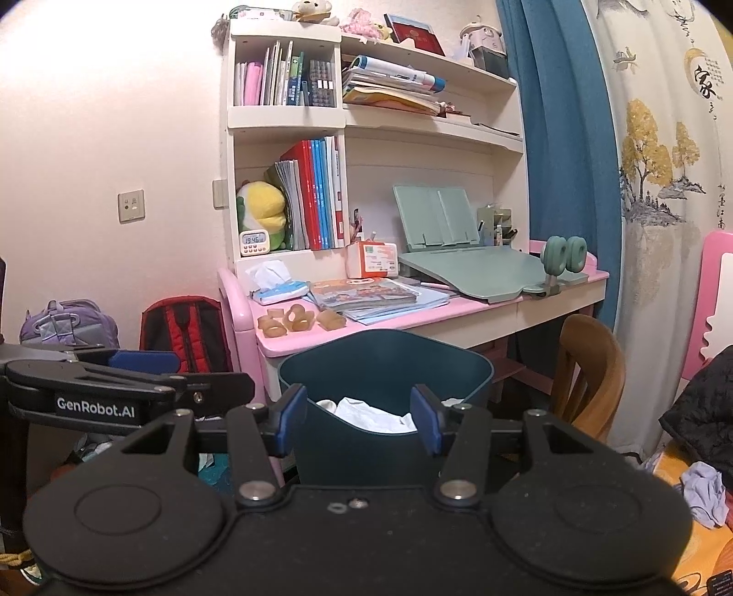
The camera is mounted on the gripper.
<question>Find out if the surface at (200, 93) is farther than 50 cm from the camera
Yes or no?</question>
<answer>yes</answer>
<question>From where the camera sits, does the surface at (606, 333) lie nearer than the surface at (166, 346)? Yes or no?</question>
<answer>yes</answer>
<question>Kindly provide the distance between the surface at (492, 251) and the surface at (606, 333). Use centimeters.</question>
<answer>73 cm</answer>
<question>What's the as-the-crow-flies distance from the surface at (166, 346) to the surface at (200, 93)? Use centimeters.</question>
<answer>76 cm</answer>
